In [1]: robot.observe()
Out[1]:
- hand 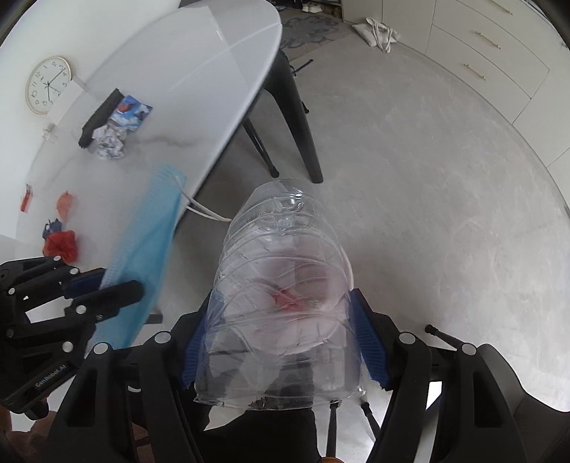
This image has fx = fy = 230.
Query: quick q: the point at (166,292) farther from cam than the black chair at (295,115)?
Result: yes
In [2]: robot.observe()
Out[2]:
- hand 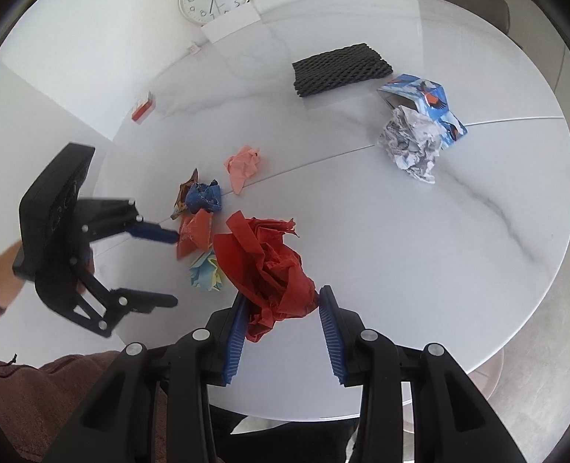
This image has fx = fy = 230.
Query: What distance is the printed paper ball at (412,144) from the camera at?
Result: about 0.150 meters
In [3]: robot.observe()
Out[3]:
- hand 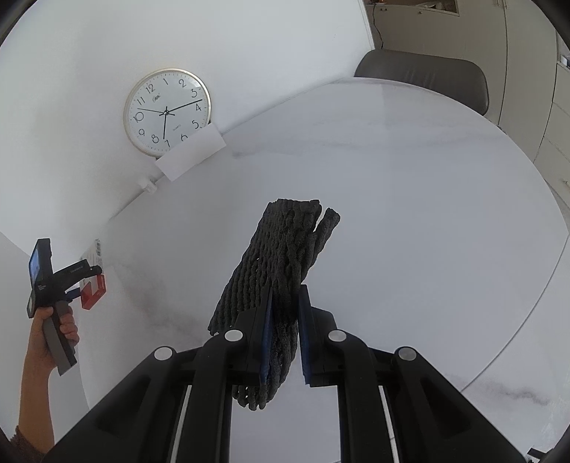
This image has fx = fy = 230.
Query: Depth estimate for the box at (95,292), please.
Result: about 0.291 meters
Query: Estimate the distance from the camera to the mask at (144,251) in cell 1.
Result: about 0.148 meters
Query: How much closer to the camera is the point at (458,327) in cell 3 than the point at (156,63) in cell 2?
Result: 0.438 meters
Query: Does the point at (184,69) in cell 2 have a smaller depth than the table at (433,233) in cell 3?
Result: no
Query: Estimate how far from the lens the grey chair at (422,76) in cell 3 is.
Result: about 0.498 meters
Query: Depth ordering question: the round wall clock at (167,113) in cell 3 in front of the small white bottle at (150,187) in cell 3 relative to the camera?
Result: yes
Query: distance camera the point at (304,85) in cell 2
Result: about 0.249 meters
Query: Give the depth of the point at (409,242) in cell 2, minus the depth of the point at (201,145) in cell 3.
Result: -0.391 meters
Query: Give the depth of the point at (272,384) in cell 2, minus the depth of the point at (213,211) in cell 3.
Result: -0.277 meters
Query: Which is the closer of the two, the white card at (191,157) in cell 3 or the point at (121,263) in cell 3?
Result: the point at (121,263) in cell 3
